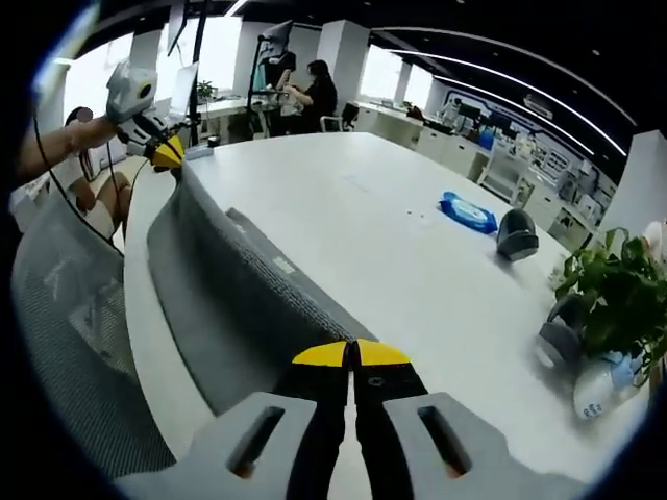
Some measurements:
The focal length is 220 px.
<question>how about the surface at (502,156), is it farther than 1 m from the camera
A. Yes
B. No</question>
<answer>A.</answer>
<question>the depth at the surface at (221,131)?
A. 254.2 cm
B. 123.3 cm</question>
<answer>A.</answer>
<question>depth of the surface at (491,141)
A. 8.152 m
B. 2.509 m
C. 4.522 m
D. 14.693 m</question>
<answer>B.</answer>
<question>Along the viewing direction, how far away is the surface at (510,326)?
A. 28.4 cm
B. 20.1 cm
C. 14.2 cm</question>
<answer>A.</answer>
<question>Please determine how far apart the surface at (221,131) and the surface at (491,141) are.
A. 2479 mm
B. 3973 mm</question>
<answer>B.</answer>
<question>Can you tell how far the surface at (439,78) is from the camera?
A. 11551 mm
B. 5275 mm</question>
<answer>B.</answer>
